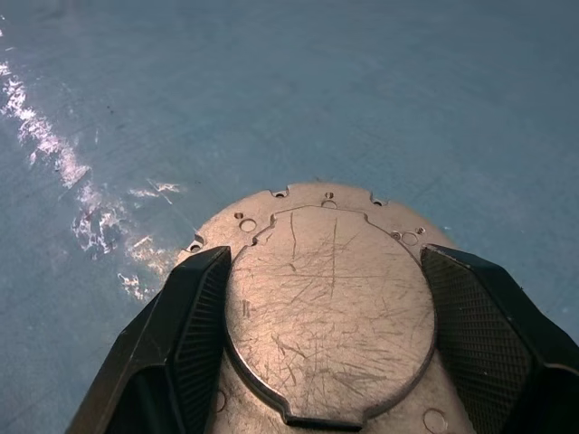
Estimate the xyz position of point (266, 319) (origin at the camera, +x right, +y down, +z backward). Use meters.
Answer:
(-0.004, 0.025, -0.087)

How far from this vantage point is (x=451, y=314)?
8.4 cm

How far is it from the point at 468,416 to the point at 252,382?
48 mm

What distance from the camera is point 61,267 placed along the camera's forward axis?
0.167 meters

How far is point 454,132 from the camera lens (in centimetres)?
20.1

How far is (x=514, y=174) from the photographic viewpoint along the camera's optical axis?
18.1 centimetres

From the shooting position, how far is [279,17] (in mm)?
272

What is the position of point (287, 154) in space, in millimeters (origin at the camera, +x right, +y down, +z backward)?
(2, -34, -195)

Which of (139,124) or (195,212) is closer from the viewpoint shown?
(195,212)

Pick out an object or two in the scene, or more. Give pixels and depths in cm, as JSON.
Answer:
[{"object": "silvery lid", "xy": [330, 308], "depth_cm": 8.9}]

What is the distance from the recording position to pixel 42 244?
178 millimetres

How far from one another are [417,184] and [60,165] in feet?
0.675

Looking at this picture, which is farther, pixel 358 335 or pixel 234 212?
pixel 234 212

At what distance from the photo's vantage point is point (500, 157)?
18.8 centimetres

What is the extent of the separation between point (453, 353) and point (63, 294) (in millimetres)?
157

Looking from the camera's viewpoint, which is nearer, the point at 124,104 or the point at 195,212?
the point at 195,212

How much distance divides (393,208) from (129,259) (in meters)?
0.119

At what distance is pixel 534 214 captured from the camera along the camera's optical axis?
16.5cm
